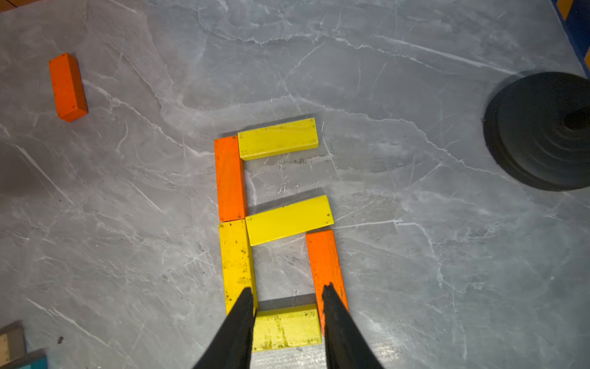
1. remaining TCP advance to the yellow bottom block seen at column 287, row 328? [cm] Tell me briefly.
Roughly 5.7 centimetres.
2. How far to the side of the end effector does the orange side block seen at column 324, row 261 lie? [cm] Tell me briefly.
Should be 3.4 centimetres right.
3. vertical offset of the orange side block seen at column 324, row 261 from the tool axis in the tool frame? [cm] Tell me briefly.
Go 7.2 centimetres down.
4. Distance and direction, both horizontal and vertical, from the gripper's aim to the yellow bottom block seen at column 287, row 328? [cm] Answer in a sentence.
Move 0.3 centimetres left and 12.1 centimetres down to align with the yellow bottom block seen at column 287, row 328.
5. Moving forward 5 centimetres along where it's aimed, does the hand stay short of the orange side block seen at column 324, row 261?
Yes
